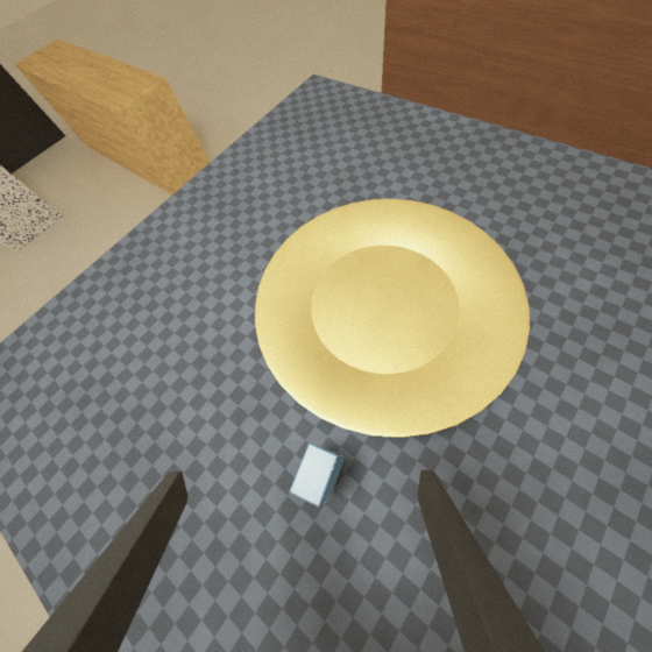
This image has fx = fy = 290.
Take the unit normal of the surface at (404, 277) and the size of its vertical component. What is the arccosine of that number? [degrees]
0
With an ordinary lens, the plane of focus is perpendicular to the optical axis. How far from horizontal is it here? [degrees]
26
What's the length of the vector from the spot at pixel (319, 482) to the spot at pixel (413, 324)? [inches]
6
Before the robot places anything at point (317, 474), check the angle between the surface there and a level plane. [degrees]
0
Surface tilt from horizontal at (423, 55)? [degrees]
90
